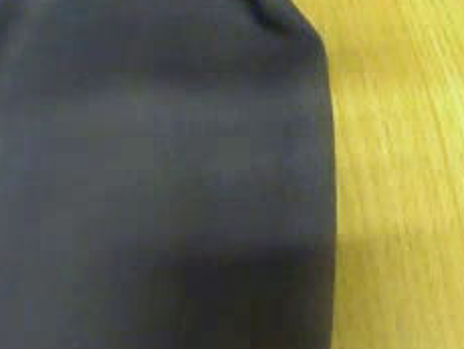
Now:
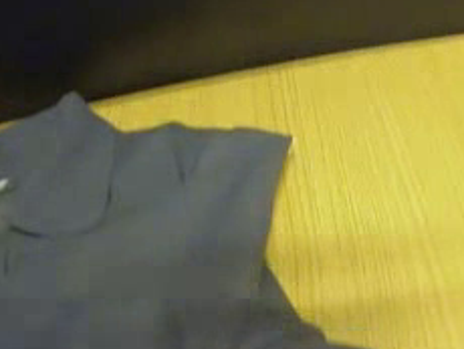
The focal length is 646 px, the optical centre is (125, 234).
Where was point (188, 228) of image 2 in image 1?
out of view
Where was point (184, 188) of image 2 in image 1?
out of view
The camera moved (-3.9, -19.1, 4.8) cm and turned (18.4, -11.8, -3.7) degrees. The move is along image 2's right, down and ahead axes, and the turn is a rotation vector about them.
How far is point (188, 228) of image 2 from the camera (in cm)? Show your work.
Same point in image 1: out of view, so can't triangulate
Depth ~ 36.8 cm
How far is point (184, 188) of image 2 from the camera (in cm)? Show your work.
Same point in image 1: out of view, so can't triangulate
Depth ~ 39.5 cm
